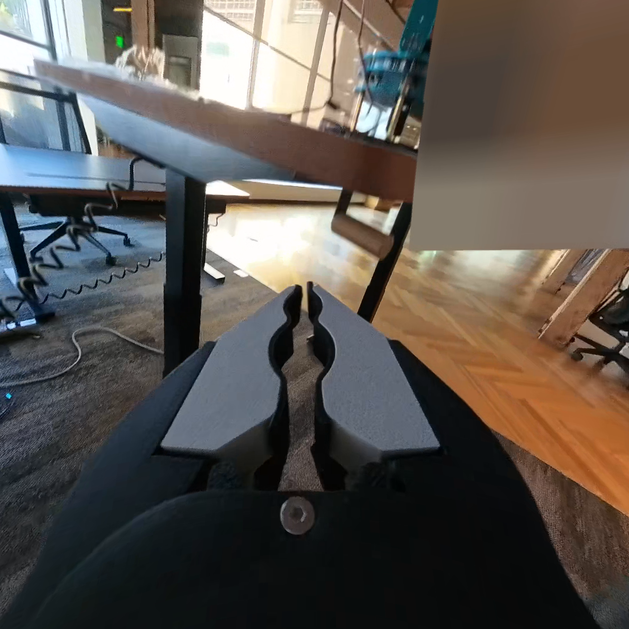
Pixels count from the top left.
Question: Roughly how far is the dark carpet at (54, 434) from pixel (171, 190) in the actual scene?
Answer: Estimated: 103.2 cm.

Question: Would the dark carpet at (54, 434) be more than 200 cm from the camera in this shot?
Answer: No

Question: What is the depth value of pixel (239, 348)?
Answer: I'd say 9.2 cm.

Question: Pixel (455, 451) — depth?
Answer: Its depth is about 6.5 cm.

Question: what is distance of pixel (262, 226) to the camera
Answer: Depth: 361.8 cm.

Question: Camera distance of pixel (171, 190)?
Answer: Roughly 46.8 cm.

